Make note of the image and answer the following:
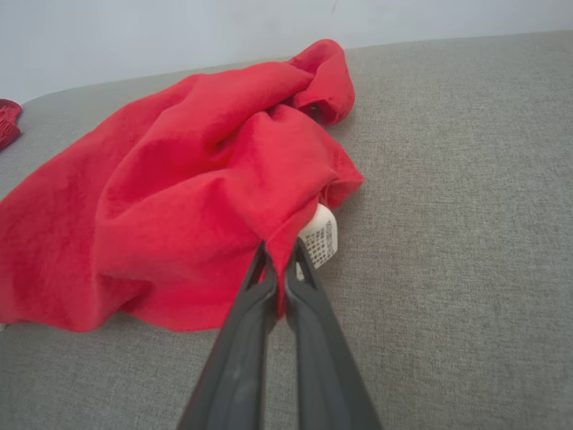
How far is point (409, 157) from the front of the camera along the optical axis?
19.8cm

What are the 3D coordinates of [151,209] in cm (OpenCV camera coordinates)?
(-5.9, -0.2, 13.0)

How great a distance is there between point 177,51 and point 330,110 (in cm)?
47.1

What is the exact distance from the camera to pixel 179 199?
0.422 feet

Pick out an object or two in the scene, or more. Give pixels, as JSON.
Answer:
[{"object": "care label", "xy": [322, 242]}]

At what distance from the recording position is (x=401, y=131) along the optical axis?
21.4 centimetres

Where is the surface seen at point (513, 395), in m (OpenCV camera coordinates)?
(0.096, 0.076, 0.118)

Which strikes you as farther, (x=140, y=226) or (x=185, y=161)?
(x=185, y=161)

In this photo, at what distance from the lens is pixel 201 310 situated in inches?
6.11

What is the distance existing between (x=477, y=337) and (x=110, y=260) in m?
0.173

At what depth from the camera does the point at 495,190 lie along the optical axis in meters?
0.170

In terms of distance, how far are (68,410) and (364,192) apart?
8.44 inches

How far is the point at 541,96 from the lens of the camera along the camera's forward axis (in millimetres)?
211

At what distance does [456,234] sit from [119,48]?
669 millimetres

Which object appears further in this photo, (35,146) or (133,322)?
(35,146)

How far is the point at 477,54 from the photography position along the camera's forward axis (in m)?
0.266

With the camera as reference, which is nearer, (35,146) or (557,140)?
(557,140)

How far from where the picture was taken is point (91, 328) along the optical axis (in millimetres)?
167
